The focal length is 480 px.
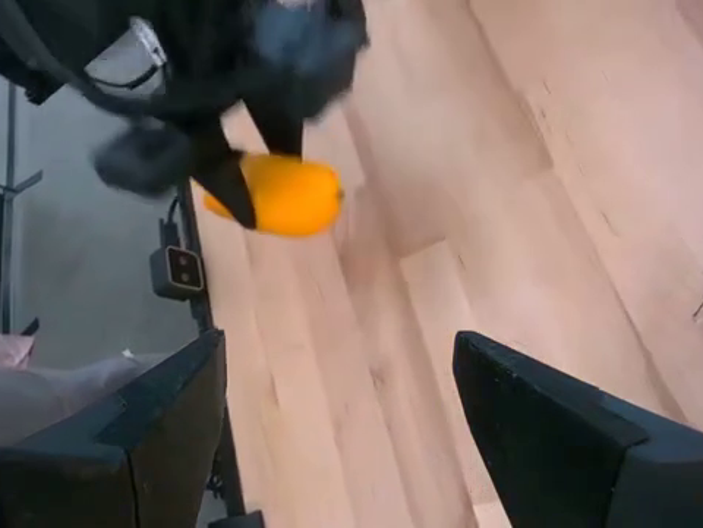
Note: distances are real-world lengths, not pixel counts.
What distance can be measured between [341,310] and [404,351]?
66mm

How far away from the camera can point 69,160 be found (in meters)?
2.192

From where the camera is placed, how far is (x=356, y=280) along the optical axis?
41.6 cm

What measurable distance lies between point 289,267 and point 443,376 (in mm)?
172

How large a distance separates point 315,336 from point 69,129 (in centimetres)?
242.6

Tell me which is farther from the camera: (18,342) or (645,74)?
(18,342)

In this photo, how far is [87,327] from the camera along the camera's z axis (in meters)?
1.848

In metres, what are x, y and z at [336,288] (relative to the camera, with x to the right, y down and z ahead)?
(-0.015, 0.022, 0.423)

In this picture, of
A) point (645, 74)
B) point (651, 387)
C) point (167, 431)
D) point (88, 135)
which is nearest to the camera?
point (167, 431)

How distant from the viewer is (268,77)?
0.240 metres

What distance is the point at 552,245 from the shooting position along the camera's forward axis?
0.359 meters

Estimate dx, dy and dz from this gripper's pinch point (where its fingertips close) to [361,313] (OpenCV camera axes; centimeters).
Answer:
(0.8, 2.3, 29.9)

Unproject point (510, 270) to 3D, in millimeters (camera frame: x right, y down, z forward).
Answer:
(117, 5, 367)

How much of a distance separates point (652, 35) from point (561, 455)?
39.4 cm

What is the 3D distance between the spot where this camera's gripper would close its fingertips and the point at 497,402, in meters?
0.034

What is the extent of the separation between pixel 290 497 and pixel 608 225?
0.324 m

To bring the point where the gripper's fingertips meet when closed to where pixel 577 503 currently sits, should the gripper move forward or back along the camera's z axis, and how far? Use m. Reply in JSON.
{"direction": "back", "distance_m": 0.040}

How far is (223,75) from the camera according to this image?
0.247 metres

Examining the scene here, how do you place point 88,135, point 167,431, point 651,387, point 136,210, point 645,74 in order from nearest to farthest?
point 167,431 → point 651,387 → point 645,74 → point 136,210 → point 88,135

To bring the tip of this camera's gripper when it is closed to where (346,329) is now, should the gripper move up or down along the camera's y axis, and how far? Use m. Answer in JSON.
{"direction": "down", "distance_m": 0.037}

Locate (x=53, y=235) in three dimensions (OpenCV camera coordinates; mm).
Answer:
(-1412, -136, 2104)

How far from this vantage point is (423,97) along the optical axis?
1.412 feet

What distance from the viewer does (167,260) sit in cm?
44.6

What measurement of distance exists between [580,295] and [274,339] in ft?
0.829

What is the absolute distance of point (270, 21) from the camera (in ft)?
0.772

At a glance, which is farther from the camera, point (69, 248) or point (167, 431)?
point (69, 248)

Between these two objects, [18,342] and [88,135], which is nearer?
[18,342]
